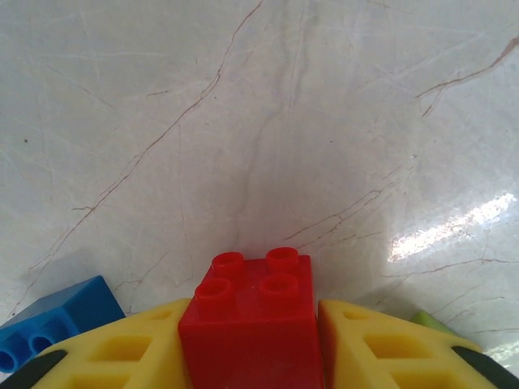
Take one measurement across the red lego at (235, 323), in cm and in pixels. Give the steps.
True size: about 3.1 cm
Edges: (178, 329), (315, 316)
Size in the image = sqrt((315 - 178)^2 + (329 - 316)^2) = 138 px
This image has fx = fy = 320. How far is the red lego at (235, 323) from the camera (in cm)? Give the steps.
Distance = focal length * true size / size in the image = 320 * 3.1 / 138 = 7.2 cm
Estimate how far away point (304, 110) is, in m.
0.087
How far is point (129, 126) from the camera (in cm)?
9.5
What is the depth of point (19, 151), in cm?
10.3
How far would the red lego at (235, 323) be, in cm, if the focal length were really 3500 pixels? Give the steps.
Distance = focal length * true size / size in the image = 3500 * 3.1 / 138 = 78.6 cm
